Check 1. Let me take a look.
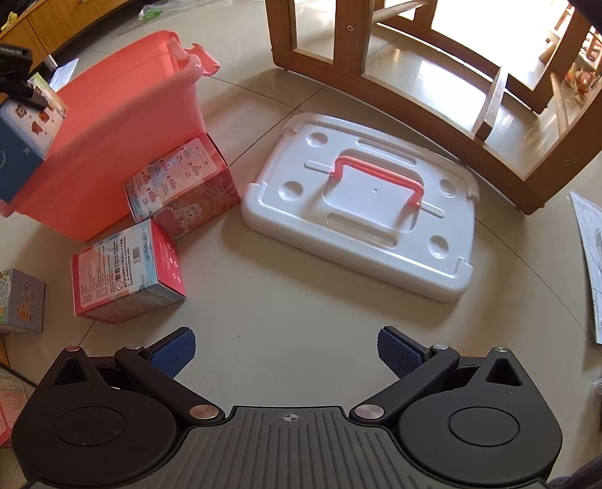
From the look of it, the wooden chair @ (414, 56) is 45.0 centimeters from the camera.
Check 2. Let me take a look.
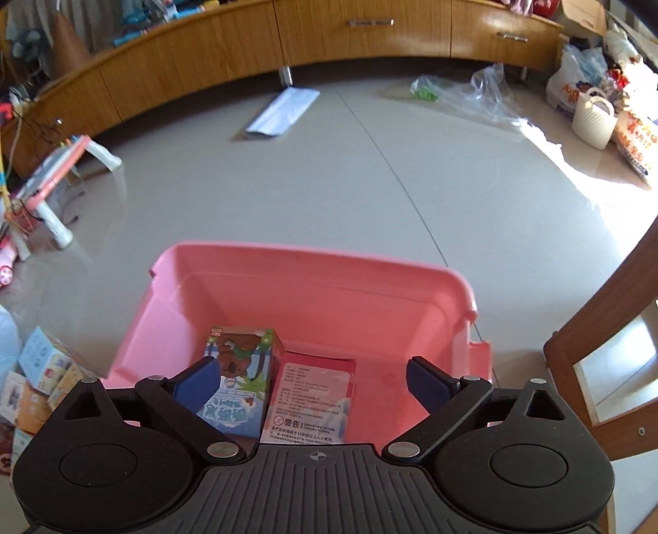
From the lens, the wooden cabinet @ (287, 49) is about 65.7 centimeters away.
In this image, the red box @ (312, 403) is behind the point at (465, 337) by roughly 6.4 centimeters.
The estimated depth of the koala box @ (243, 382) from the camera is 27.2 centimeters.
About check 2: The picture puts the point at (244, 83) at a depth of 96.0 centimeters.
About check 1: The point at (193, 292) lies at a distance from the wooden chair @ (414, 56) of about 64.2 centimeters.
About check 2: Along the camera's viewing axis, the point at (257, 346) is 29.1 centimeters out.
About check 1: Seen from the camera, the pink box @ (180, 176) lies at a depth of 27.0 centimeters.
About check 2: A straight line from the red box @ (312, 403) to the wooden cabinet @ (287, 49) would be 85.8 centimeters long.
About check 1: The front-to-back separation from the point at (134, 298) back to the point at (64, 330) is 4.9 centimeters.
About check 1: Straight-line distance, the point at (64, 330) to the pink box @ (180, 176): 27.4 centimeters.
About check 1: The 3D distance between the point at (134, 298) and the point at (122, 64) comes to 32.6 centimeters.
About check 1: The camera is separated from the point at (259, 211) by 30.6 centimeters.
